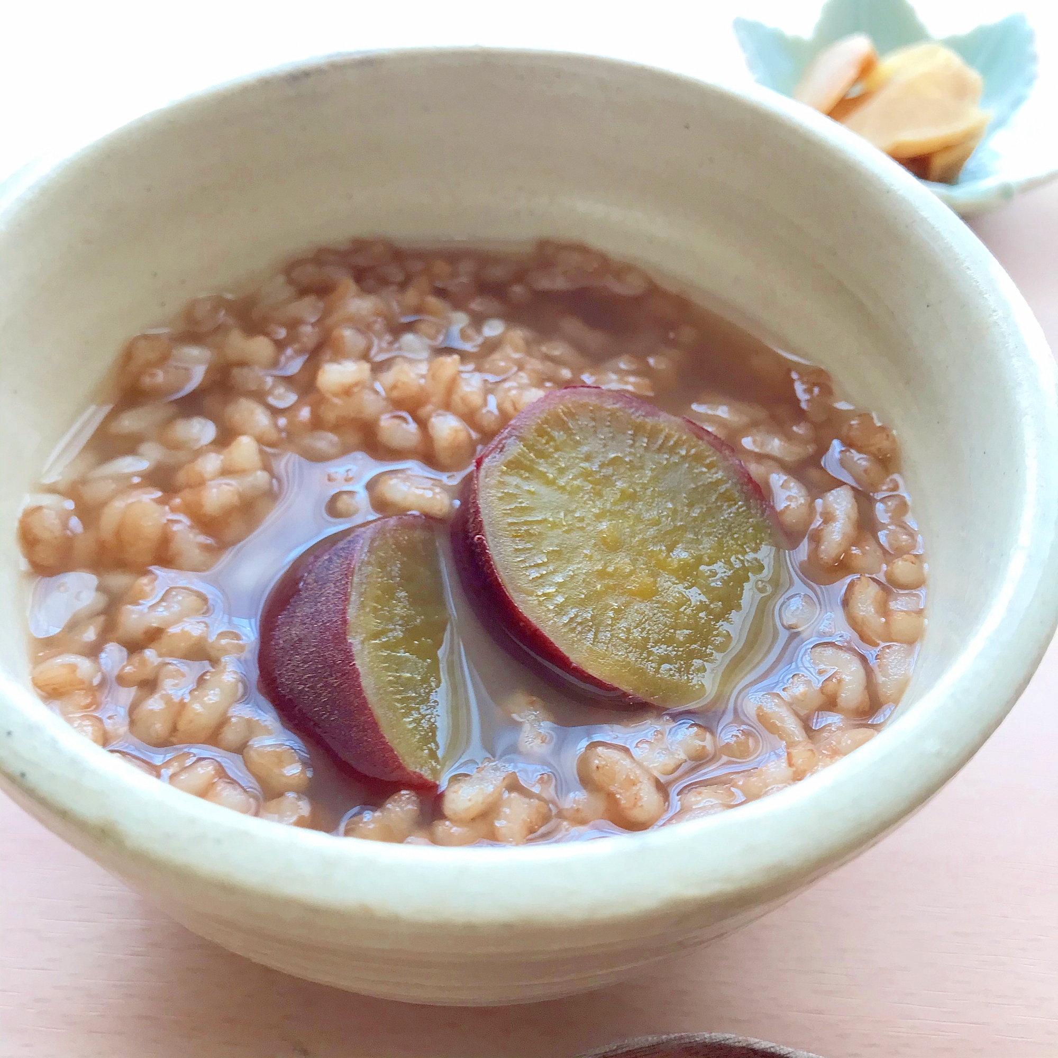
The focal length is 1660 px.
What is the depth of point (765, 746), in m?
0.186
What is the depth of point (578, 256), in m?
0.232
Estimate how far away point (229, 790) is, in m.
0.179
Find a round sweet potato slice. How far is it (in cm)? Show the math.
Location: (614, 546)
Edges: (497, 435), (732, 654)
Size in the image = sqrt((732 - 497)**2 + (654 - 435)**2) = 321 px
True size ~ 3.8 cm
Distance = focal length * true size / size in the image = 1660 * 3.8 / 321 = 19.7 cm
